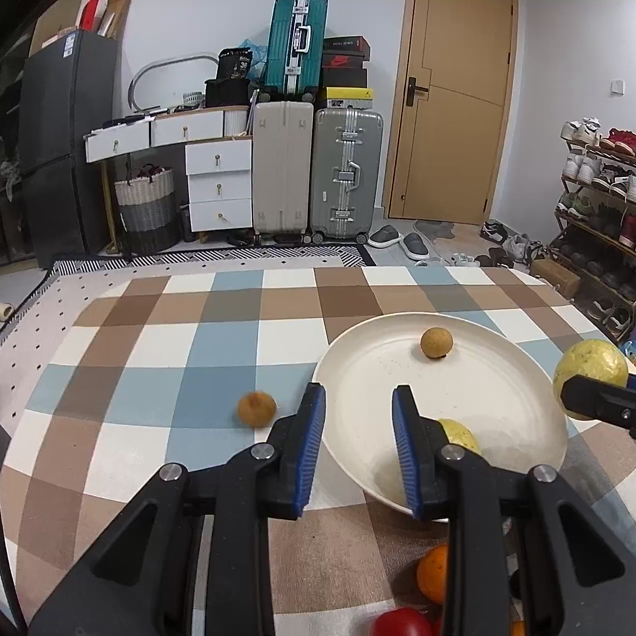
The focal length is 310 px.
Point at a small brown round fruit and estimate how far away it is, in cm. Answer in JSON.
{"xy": [435, 341], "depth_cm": 26.1}
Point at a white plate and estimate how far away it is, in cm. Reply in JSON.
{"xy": [488, 384], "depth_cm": 24.9}
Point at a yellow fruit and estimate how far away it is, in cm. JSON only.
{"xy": [596, 359], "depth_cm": 12.6}
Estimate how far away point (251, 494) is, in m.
0.06
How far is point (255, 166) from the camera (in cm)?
133.0
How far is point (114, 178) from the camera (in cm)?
125.9
